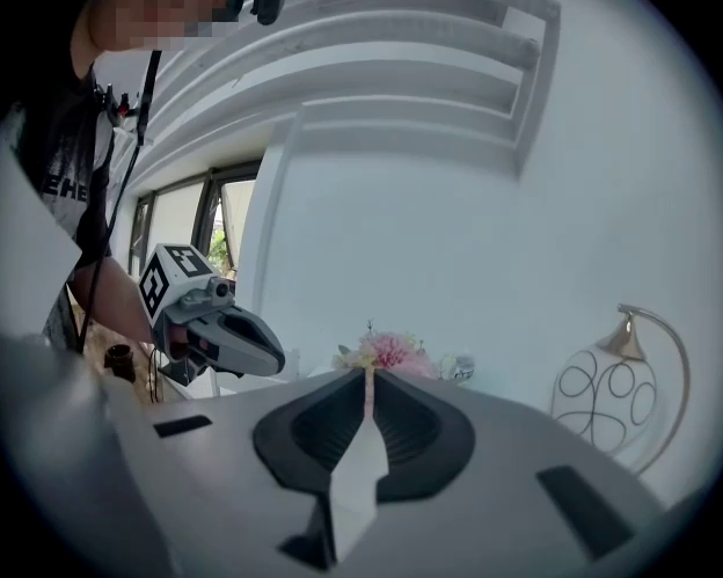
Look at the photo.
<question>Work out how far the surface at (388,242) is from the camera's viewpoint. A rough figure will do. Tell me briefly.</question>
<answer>It's 569 millimetres away.</answer>
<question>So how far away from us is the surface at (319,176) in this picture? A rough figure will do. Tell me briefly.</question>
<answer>The camera is 601 millimetres from the surface at (319,176).</answer>
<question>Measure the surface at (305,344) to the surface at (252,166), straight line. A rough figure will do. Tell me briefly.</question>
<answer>Approximately 1190 millimetres.</answer>
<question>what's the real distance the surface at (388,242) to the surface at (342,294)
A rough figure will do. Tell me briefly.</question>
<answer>Approximately 240 millimetres.</answer>
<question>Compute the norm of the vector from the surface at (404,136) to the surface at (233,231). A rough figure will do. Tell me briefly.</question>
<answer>Looks like 1173 millimetres.</answer>
